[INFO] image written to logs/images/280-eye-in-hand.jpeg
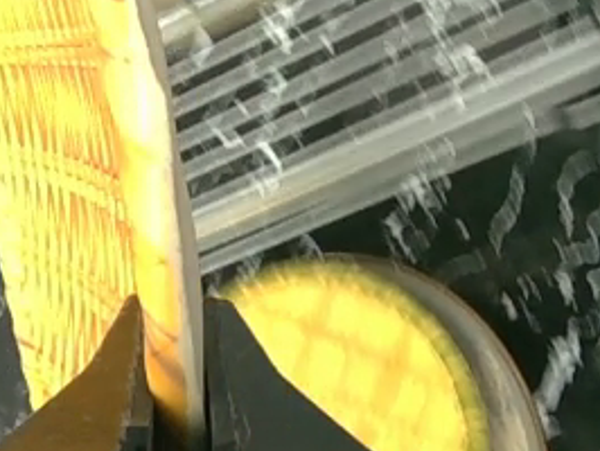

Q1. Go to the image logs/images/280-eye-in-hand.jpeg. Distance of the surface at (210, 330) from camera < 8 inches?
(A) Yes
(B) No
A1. A

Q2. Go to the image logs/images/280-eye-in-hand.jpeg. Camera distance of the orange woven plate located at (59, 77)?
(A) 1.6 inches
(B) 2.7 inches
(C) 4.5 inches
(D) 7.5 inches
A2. D

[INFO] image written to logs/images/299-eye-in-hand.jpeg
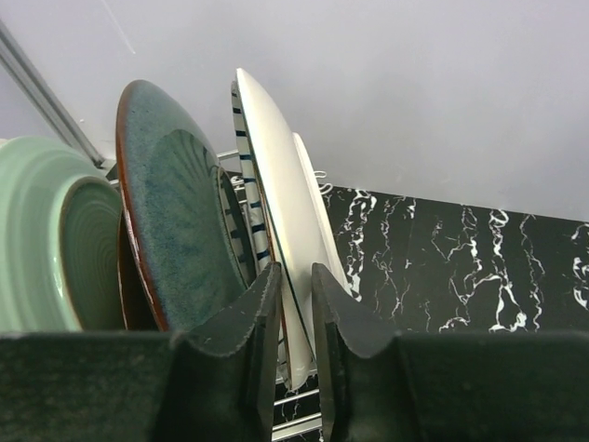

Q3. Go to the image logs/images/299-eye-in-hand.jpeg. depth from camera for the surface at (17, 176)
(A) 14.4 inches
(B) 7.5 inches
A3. B

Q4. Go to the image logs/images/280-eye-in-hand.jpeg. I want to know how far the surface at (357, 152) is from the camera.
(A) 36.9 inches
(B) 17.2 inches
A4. B

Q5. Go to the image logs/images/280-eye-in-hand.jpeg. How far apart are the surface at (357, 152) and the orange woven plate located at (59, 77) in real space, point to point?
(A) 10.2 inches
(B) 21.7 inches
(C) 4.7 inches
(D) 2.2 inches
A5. A

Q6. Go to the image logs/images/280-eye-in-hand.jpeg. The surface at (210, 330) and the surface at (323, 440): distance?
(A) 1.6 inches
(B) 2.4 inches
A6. A

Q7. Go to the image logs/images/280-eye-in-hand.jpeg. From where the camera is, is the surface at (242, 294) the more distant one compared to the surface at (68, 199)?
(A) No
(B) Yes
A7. B

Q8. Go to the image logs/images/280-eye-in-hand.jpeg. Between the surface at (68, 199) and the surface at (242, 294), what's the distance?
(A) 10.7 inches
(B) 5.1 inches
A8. A

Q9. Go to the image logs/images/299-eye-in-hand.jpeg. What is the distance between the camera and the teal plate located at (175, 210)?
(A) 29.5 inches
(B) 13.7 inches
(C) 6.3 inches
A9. C

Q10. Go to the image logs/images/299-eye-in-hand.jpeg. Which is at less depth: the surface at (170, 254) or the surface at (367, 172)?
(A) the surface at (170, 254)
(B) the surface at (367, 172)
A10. A

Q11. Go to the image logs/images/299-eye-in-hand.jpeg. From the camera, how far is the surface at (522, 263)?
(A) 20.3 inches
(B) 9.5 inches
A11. A

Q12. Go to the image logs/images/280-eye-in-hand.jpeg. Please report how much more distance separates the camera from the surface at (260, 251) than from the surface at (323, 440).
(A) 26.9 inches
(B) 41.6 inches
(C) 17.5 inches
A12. C

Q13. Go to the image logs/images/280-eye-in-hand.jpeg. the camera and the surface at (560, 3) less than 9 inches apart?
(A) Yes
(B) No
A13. B

